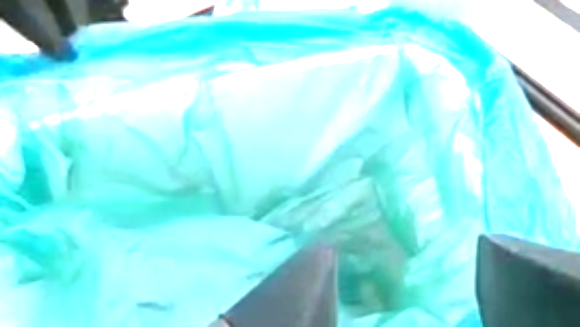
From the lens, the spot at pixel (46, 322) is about 24.3 centimeters away.
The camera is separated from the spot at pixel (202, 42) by 31.2 centimeters.
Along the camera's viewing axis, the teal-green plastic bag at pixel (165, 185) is 31.0 centimeters out.
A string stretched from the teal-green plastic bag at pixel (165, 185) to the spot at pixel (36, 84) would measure 7.4 centimeters.
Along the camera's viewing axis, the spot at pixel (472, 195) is 25.2 centimeters out.
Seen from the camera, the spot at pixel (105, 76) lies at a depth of 30.6 centimeters.
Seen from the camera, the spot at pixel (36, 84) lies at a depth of 30.4 centimeters.
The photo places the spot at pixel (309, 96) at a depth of 30.0 centimeters.
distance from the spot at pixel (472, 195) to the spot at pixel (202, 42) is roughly 14.7 centimeters
